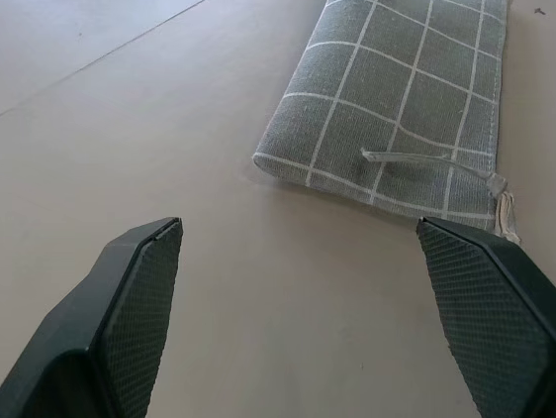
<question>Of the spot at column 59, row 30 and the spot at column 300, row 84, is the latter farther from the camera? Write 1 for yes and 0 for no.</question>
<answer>0</answer>
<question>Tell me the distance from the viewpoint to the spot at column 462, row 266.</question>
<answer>Seen from the camera, the spot at column 462, row 266 lies at a depth of 8.5 centimetres.</answer>
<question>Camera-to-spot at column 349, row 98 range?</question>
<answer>The camera sees the spot at column 349, row 98 at a depth of 20.0 centimetres.</answer>
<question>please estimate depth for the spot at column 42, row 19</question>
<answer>The range from the camera to the spot at column 42, row 19 is 27.7 centimetres.</answer>
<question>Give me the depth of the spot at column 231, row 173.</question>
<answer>The distance from the camera to the spot at column 231, row 173 comes out to 19.4 centimetres.</answer>
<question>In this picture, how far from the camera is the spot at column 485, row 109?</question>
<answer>The distance between the lens and the spot at column 485, row 109 is 21.6 centimetres.</answer>
